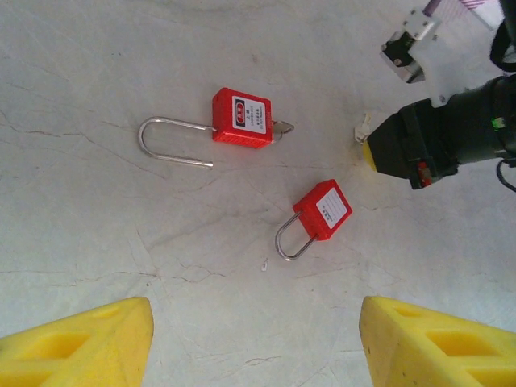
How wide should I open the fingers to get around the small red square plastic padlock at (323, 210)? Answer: 40 mm
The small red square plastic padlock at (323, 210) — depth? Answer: 278 mm
